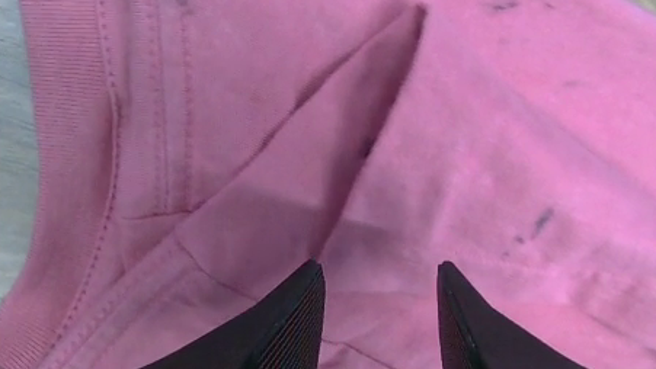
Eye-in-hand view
Gripper aimed at the pink cloth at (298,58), within 0.027 m? -> No.
Guess how far the pink cloth is from the lens. -> 0.153 m.
